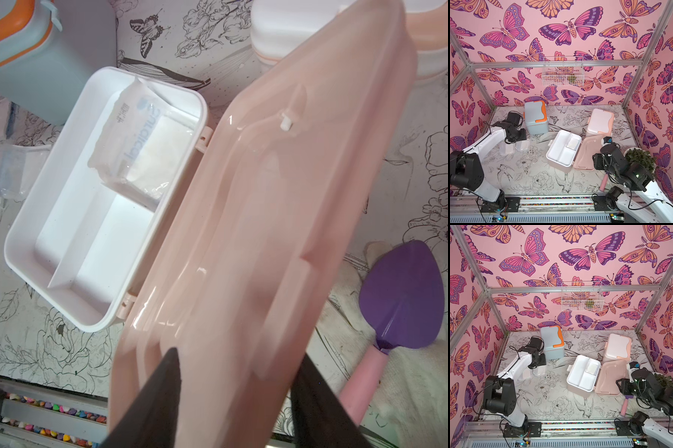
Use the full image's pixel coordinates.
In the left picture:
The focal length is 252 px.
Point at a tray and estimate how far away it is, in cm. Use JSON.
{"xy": [29, 217], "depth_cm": 26.4}
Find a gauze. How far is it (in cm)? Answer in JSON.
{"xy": [142, 155], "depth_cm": 24.6}
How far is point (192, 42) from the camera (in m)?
0.416
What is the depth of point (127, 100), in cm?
23.6
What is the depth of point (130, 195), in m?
0.238
